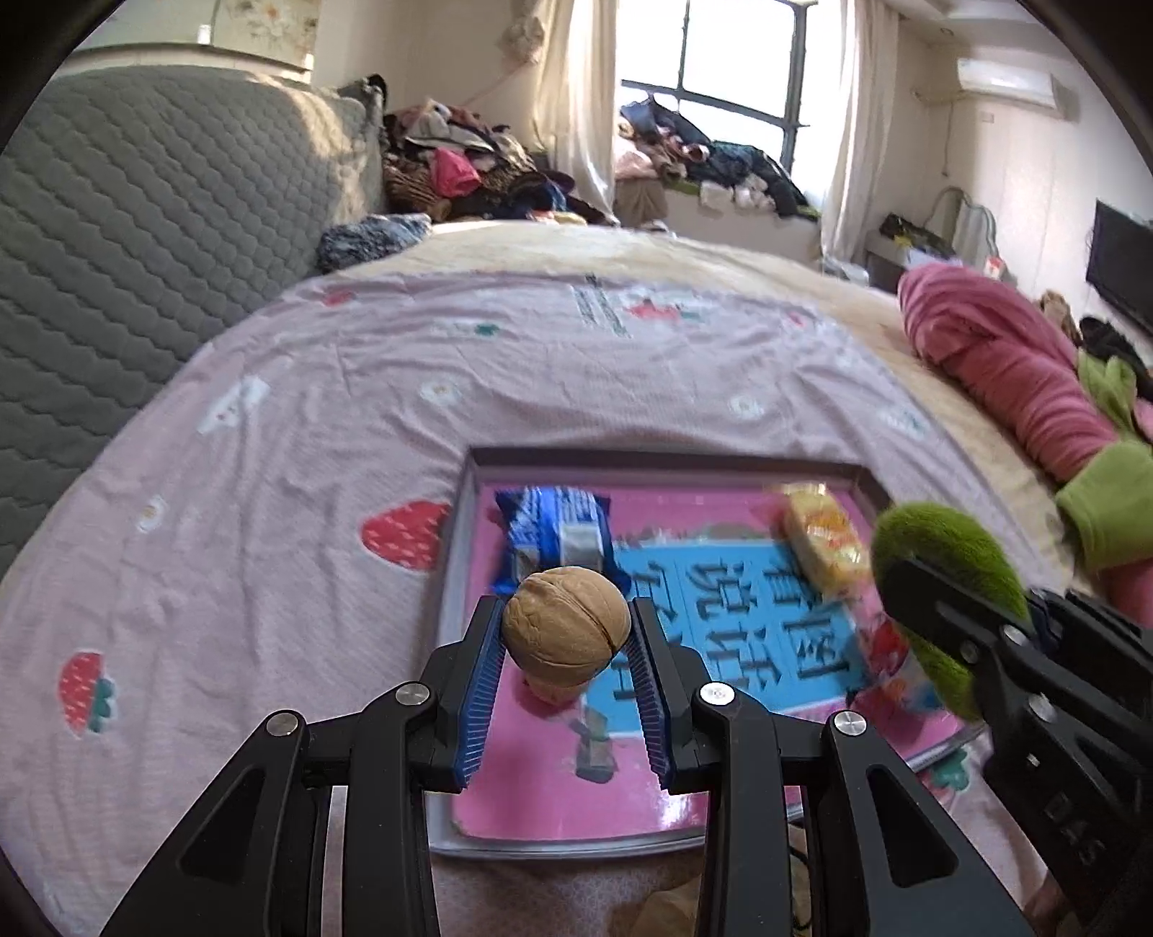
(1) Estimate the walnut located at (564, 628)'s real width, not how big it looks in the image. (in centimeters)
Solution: That'd be about 3.0 centimeters.
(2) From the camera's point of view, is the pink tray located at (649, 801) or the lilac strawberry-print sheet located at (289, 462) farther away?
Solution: The lilac strawberry-print sheet is further.
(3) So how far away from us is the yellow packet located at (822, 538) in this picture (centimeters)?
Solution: Roughly 24.4 centimeters from the viewpoint.
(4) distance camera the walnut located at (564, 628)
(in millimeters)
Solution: The camera is 103 millimeters from the walnut located at (564, 628).
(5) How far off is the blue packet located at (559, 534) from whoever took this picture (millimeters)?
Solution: Close to 233 millimeters.
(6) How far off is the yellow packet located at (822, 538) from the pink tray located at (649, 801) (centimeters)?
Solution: About 18.4 centimeters, straight-line.
